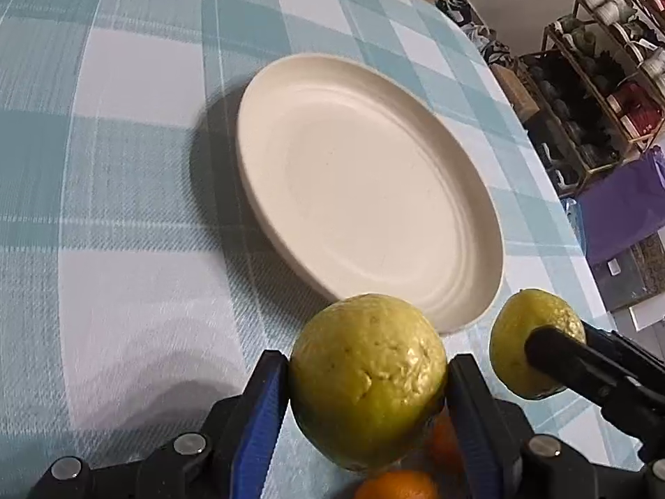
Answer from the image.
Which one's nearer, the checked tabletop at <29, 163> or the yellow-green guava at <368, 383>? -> the yellow-green guava
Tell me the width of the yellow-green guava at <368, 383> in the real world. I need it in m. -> about 0.046 meters
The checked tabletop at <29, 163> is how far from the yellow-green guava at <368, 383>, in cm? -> about 17.0 centimeters
